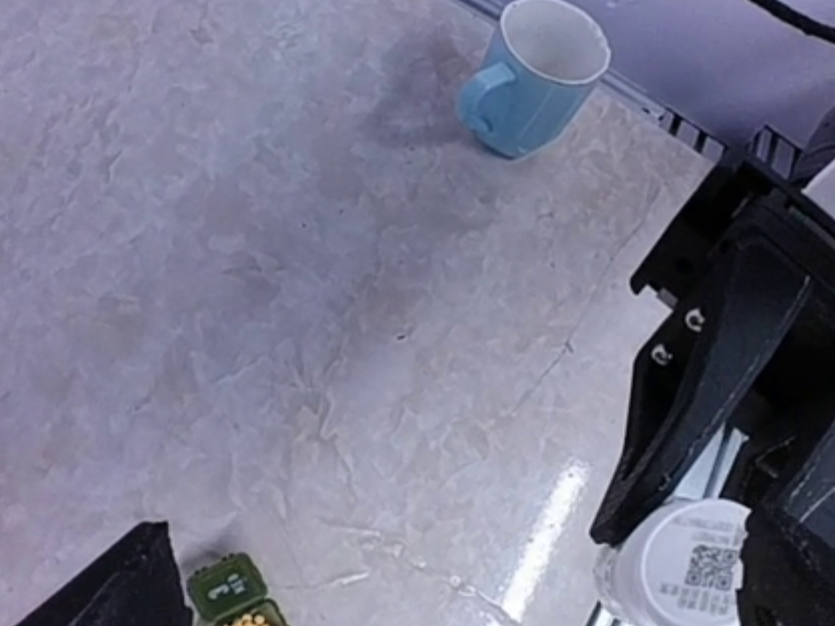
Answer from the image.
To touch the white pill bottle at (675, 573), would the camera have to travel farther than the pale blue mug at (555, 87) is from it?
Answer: no
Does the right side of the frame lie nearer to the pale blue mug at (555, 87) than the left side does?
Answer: yes
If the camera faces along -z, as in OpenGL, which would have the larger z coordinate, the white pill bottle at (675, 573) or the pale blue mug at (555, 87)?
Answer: the white pill bottle
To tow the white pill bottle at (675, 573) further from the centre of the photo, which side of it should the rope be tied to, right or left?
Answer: right
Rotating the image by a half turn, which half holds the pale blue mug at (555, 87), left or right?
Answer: left
